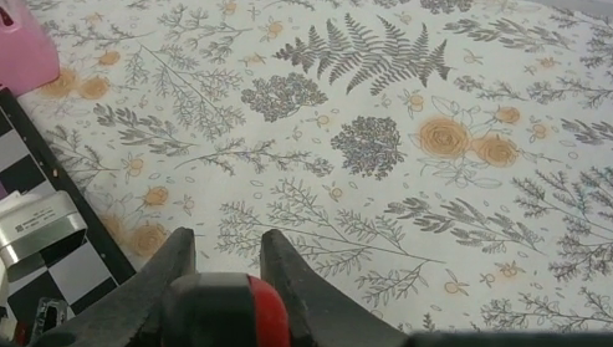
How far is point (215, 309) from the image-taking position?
0.088 metres

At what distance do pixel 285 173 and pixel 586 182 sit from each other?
8.88 inches

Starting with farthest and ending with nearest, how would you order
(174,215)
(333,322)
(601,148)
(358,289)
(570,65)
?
(570,65), (601,148), (174,215), (358,289), (333,322)

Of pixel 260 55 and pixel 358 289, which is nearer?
pixel 358 289

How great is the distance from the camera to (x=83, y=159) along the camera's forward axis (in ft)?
1.479

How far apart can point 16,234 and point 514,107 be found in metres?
0.394

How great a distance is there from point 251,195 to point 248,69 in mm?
137

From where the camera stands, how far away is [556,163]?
44.2 centimetres

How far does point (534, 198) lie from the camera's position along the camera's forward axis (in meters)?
0.426

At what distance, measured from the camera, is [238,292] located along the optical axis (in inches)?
3.57

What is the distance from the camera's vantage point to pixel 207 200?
427mm

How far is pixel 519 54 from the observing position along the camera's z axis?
1.650ft

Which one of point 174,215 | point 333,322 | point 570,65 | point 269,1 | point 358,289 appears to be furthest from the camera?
point 269,1

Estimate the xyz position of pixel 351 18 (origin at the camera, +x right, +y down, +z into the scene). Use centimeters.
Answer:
(4.1, -15.1, 53.4)

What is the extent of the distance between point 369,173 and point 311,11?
0.641 ft

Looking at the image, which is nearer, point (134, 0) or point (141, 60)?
point (141, 60)

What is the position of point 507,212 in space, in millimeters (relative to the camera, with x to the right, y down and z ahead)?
(146, 28, 420)

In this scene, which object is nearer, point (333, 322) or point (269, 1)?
point (333, 322)

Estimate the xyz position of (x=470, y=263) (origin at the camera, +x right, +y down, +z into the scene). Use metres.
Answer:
(0.114, 0.063, 0.399)

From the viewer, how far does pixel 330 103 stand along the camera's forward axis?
47.8 cm

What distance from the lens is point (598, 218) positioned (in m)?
0.417

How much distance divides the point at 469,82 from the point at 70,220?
14.20 inches

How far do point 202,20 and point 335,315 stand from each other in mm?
498
